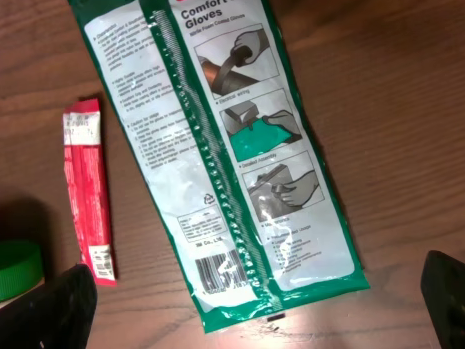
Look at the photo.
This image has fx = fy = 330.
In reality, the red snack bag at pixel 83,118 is 3 cm wide.
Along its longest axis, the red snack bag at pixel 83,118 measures 15 cm.
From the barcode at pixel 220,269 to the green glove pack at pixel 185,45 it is 17 cm.
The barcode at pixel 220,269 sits 25 cm from the camera.
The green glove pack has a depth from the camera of 22 cm.
